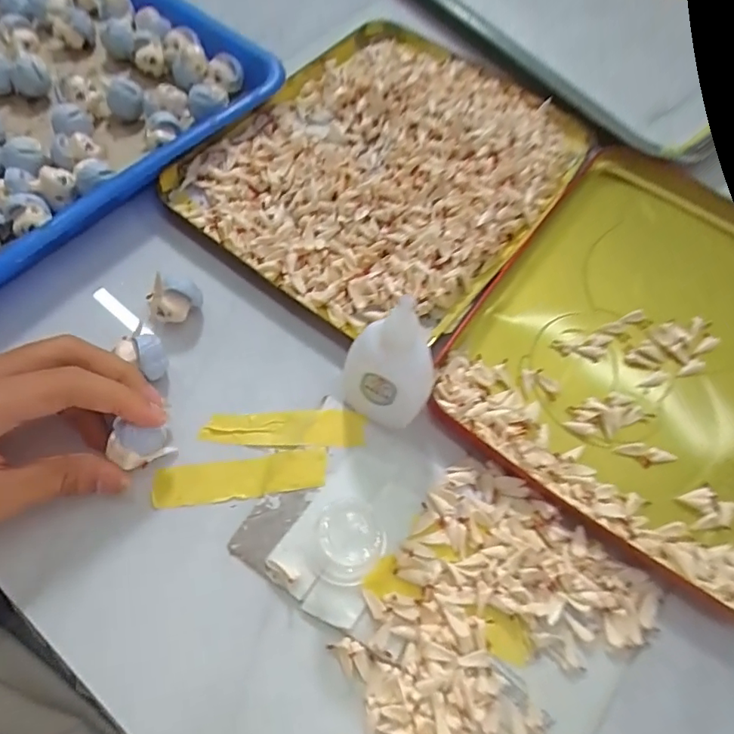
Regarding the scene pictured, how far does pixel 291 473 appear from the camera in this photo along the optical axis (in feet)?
0.847

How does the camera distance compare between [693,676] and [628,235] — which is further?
[628,235]

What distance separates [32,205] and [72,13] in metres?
0.196

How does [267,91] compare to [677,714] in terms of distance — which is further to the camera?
[267,91]

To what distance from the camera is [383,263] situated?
1.026 feet

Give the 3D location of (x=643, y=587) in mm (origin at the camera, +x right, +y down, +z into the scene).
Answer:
(130, 104, 248)

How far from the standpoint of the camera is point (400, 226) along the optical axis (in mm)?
326

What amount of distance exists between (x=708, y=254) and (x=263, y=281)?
29.0 centimetres

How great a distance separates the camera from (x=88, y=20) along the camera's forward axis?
14.87 inches

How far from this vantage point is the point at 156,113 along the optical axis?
1.068ft

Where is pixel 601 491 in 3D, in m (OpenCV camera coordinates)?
(0.116, 0.062, 0.261)

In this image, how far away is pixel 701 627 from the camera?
0.792ft

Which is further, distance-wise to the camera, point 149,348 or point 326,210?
point 326,210

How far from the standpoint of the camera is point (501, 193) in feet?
1.102

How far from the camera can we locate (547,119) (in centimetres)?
38.4

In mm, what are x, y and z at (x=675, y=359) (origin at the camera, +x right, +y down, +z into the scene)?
(180, -5, 308)

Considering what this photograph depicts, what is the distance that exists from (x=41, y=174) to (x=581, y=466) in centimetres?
33.8

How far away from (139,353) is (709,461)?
11.90 inches

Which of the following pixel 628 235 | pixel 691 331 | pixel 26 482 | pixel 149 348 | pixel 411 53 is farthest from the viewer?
pixel 411 53

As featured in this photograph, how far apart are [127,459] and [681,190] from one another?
1.287 ft

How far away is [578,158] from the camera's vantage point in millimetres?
372

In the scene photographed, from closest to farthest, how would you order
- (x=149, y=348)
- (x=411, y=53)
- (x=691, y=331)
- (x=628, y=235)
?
(x=149, y=348) → (x=691, y=331) → (x=628, y=235) → (x=411, y=53)

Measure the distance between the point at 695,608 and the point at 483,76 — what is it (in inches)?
14.46
